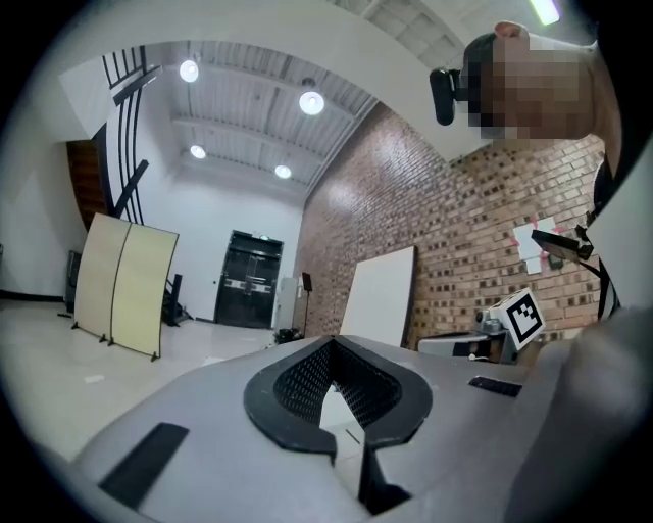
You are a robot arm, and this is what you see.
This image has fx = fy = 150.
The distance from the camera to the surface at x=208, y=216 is 455.7 centimetres.
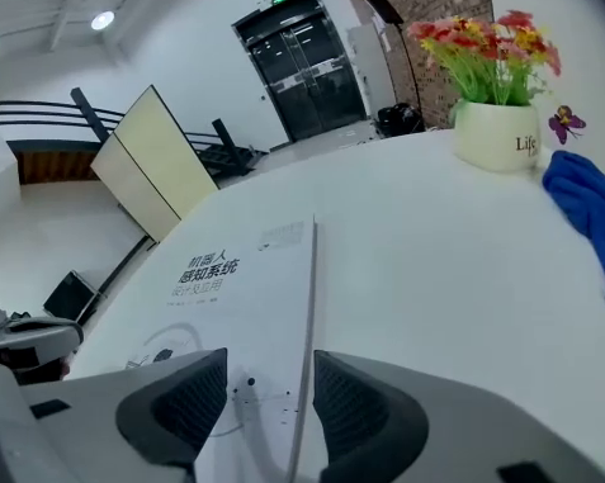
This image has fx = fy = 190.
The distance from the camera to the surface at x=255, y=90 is 390.0 centimetres.
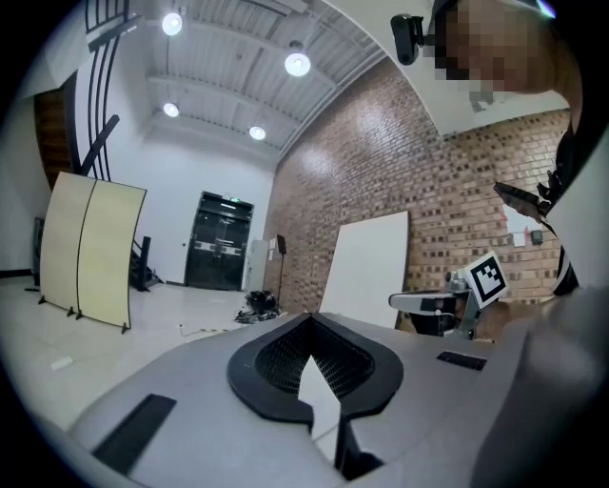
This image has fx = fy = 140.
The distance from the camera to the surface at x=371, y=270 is 129.2 centimetres.
